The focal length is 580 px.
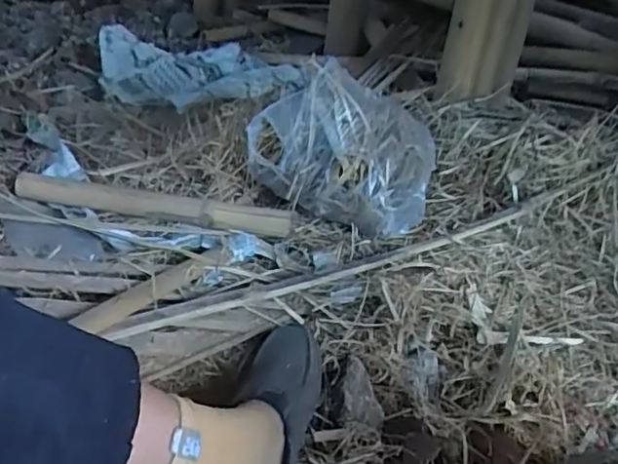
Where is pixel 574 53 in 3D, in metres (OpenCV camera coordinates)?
(0.677, -0.456, 1.475)

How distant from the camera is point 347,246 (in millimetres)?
876

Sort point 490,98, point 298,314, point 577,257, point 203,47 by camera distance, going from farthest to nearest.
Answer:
point 203,47 > point 490,98 > point 577,257 > point 298,314

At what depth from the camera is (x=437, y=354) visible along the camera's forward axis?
2.585 feet

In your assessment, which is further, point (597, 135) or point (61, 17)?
point (61, 17)

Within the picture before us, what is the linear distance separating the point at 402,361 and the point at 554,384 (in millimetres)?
200

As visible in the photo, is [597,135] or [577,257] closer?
[577,257]

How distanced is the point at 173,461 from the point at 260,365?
204mm

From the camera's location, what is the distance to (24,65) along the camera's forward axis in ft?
4.325

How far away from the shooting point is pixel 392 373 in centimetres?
74.2

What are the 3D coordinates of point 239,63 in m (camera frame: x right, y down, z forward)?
(-0.167, -0.403, 1.387)

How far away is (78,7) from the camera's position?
165.5cm

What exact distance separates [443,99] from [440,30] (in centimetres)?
40.7

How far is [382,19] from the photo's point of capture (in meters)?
1.661

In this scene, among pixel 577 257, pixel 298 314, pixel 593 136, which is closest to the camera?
pixel 298 314

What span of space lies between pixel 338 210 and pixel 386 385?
29.5 cm

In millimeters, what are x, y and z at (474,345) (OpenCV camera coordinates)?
(225, 154, 787)

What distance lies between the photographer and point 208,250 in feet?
2.804

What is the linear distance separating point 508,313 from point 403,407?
229 mm

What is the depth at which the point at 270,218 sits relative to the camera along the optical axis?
902 mm

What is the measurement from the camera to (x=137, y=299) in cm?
71.6

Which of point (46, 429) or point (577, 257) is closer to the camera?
point (46, 429)

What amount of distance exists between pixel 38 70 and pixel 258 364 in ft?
3.229
